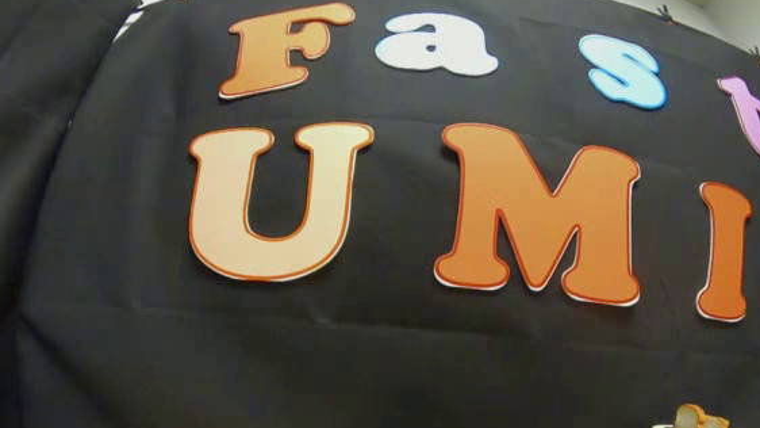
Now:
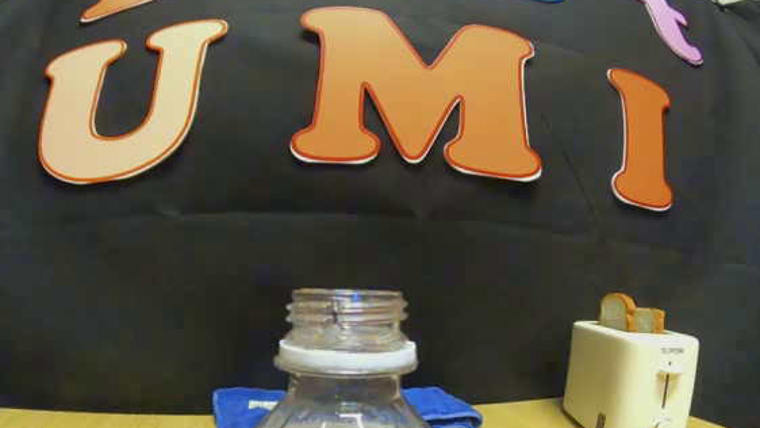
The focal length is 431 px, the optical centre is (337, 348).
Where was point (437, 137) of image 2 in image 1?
[557, 266]
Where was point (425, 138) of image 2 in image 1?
[547, 267]
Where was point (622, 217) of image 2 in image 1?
[702, 330]
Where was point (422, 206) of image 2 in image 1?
[539, 328]
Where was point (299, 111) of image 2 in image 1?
[441, 234]
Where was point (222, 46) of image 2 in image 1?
[368, 155]
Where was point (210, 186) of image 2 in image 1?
[361, 296]
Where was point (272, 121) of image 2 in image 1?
[416, 240]
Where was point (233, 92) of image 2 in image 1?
[379, 204]
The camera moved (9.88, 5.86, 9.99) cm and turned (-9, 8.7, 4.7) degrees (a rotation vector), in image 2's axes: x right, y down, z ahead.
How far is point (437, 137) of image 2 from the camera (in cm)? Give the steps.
Match in image 1: (557, 266)
Lens distortion: too large to triangulate
Depth ≈ 54.1 cm
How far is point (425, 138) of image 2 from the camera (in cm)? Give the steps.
Match in image 1: (547, 267)
Lens distortion: too large to triangulate
Depth ≈ 53.7 cm
